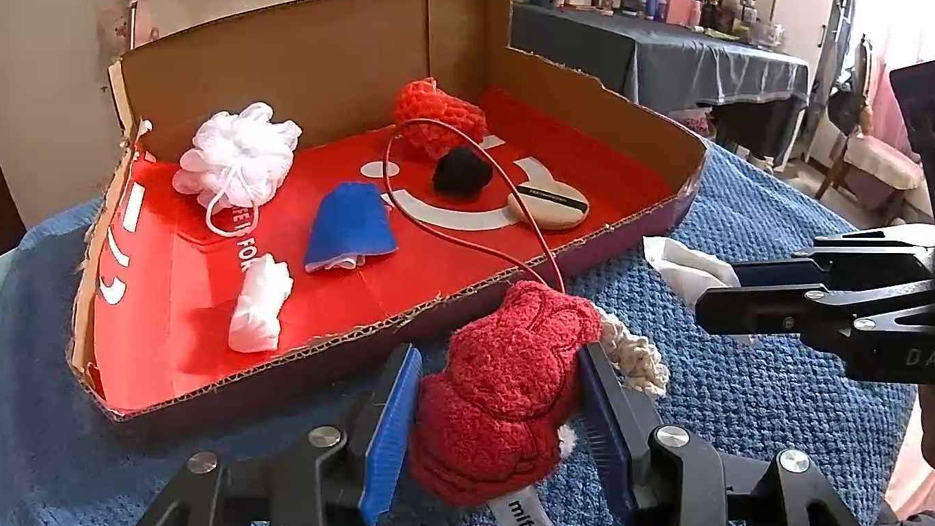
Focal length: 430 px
<question>Horizontally in the image, is the red plush toy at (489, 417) on the left or the right of the cardboard box at (333, 60)?</question>
<answer>right</answer>
<question>Is the black pompom over 20mm wide? Yes or no?</question>
<answer>yes</answer>
<question>In the robot's view, is the red plush toy wider than 70mm? Yes or no?</question>
<answer>no</answer>
<question>Could you work out how the red plush toy at (489, 417) must move to reach the black pompom at (463, 172), in terms of the camera's left/right, up/down and forward/back? No need to be exact.</question>
<answer>left: 21mm, then up: 93mm, then forward: 187mm</answer>
<question>Relative to the cardboard box at (333, 60), is the red plush toy farther from or closer to the camera?</question>
<answer>closer</answer>
<question>From the cardboard box at (333, 60), is the black pompom down or up in the frame?</question>
<answer>down</answer>
